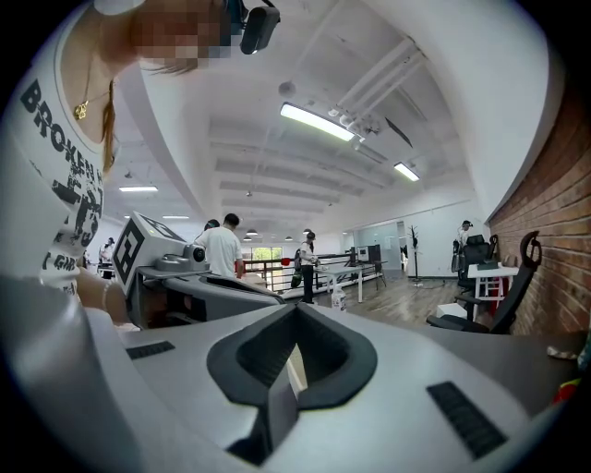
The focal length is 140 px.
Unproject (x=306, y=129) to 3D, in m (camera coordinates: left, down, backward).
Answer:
(-0.157, -2.093, -2.382)

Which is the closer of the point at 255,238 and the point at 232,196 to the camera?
the point at 232,196

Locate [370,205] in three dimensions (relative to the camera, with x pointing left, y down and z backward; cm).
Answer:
(-295.4, -121.1, -525.0)

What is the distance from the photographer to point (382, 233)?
16.190 feet

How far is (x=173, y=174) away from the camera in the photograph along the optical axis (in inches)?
51.73

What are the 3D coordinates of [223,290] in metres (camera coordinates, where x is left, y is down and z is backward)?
(0.062, 0.046, -0.103)

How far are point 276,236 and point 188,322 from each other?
6277mm

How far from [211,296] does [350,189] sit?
235.24 inches

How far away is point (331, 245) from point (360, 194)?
8.288 feet

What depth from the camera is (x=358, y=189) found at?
5.52m

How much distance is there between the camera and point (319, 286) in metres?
4.21

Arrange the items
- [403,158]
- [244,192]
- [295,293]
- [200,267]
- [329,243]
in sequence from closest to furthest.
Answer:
1. [200,267]
2. [403,158]
3. [295,293]
4. [244,192]
5. [329,243]

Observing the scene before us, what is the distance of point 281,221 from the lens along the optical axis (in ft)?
20.78

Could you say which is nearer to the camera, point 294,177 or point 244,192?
point 294,177

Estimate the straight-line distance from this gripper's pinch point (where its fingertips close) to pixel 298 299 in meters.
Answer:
3.58

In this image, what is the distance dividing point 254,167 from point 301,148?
5.103ft

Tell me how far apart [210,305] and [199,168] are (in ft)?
9.92

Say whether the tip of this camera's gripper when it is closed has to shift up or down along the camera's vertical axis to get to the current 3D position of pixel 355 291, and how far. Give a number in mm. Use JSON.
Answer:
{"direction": "down", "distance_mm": 1523}

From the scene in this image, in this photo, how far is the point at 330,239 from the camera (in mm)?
5935

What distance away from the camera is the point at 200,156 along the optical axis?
6.659 feet

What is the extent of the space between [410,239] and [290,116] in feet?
15.76

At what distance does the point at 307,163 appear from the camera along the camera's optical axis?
3.33 metres

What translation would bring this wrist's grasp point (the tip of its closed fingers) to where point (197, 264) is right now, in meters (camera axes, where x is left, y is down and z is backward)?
(0.114, -0.018, -0.038)

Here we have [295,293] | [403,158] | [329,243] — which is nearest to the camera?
[403,158]

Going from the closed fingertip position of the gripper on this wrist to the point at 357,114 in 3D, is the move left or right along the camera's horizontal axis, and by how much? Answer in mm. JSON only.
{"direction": "right", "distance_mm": 781}

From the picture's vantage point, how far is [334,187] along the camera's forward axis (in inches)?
196.78

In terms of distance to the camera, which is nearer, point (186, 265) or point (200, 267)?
point (186, 265)
